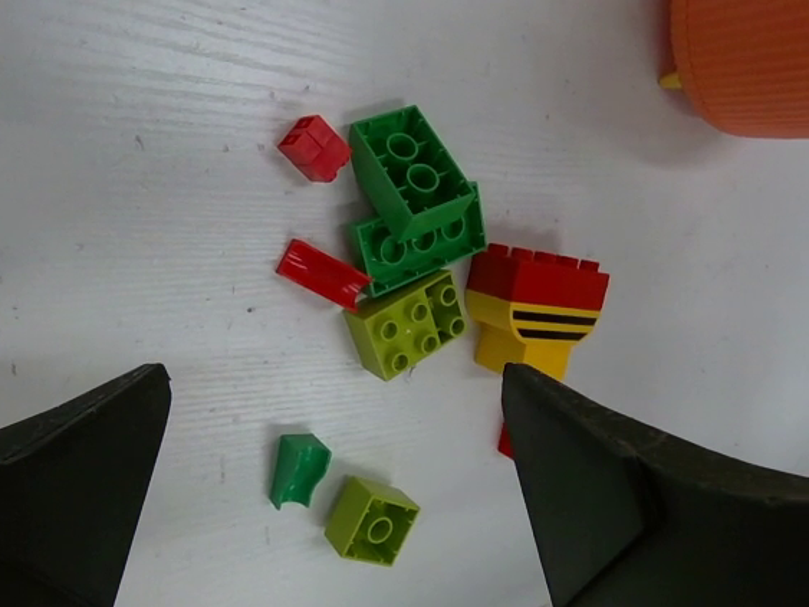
Q1. If fog creeps into the image from the bottom edge, which of the lime brick at (372, 517) or the green double brick at (408, 174) is swallowed first? Return JSON.
A1. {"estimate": "the lime brick"}

Q2. Suppose the image is mirrored top-to-bottom; is the green double brick at (408, 174) then positioned lower in it than the lime brick at (372, 517)? Return JSON.
A2. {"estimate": "yes"}

